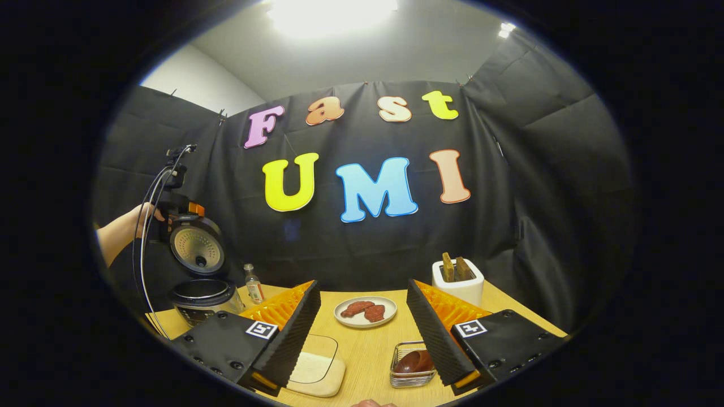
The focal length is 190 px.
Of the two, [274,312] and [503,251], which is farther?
[503,251]

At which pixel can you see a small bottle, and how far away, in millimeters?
[253, 282], 548 millimeters

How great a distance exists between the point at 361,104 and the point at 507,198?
3.204 feet

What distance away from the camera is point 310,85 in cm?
162.2

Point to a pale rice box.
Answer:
[313,368]

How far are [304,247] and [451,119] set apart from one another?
3.693ft

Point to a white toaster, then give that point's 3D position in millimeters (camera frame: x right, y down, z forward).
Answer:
(458, 287), at (207, 198, 320)

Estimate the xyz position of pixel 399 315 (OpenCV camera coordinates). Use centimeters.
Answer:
(10.8, 37.5, 45.6)

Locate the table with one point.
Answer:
(368, 351)

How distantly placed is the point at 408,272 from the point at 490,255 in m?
0.440

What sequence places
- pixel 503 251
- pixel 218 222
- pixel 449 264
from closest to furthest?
pixel 449 264 → pixel 503 251 → pixel 218 222

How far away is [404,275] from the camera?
29.97 inches

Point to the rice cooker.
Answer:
[201, 294]

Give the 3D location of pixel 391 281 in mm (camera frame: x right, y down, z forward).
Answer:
(126, 388, 763)

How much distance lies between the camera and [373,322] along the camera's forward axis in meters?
0.419

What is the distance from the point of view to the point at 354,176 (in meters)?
0.822

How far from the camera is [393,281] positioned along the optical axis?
2.500 feet

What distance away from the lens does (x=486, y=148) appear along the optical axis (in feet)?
2.523

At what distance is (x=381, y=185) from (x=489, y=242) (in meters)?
0.631

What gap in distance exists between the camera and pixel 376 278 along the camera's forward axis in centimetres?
76.9

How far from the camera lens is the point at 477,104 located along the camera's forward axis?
788mm

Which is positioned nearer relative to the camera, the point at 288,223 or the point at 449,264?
the point at 449,264

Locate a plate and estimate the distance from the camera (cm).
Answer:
[365,311], 48.5 cm
